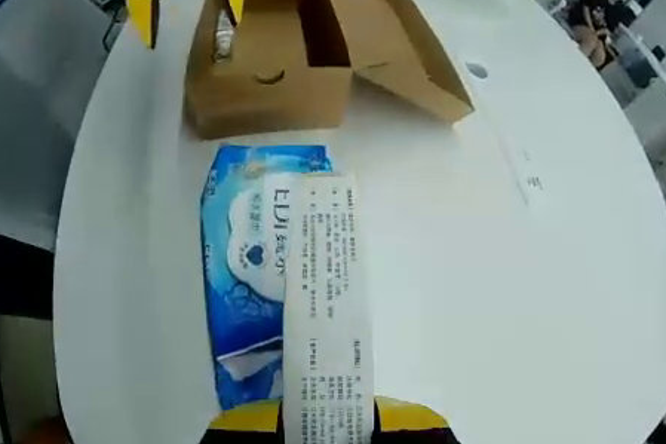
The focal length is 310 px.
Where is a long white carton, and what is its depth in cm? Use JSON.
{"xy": [322, 312], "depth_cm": 9.7}
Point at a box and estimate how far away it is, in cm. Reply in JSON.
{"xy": [281, 37], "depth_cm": 36.4}
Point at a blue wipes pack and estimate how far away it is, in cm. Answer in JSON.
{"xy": [254, 282], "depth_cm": 24.0}
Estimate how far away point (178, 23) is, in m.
0.37
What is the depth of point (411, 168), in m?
0.33
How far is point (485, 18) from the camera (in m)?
0.47
